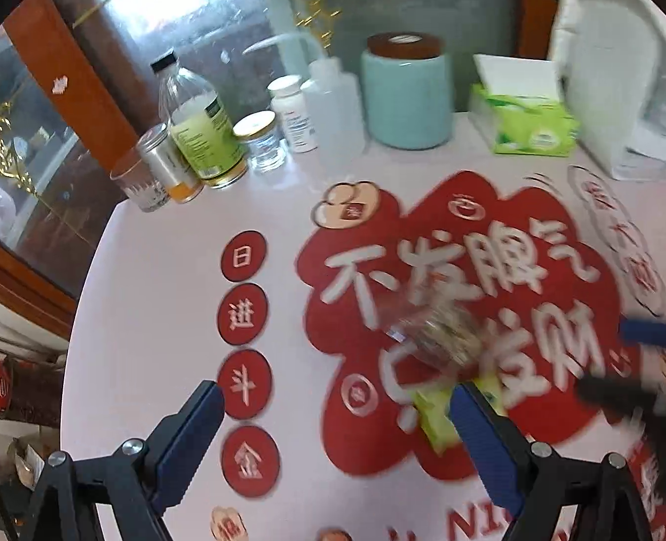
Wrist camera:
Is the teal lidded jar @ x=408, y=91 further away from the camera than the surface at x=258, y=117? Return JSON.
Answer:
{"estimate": false}
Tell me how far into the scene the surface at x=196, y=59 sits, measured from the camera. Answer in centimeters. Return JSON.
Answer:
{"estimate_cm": 30.0}
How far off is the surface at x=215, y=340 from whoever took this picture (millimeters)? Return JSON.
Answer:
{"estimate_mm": 262}
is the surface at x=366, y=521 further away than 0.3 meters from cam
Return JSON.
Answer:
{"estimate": false}
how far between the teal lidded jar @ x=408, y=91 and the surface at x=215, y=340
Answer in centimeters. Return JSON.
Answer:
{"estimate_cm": 31.9}
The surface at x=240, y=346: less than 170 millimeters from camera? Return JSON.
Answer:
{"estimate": false}
